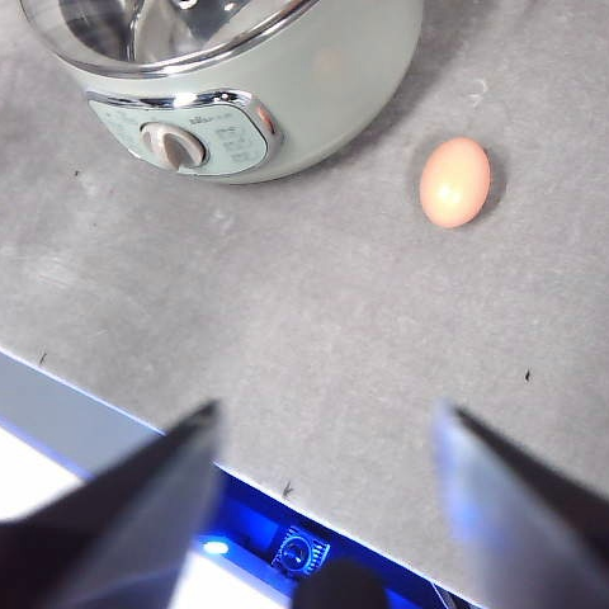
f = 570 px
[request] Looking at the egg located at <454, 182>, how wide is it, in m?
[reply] 0.044 meters
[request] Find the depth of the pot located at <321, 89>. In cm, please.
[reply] 34.1 centimeters
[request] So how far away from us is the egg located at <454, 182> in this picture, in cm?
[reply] 35.0 centimeters
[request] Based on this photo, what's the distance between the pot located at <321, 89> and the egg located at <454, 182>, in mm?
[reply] 98 millimeters
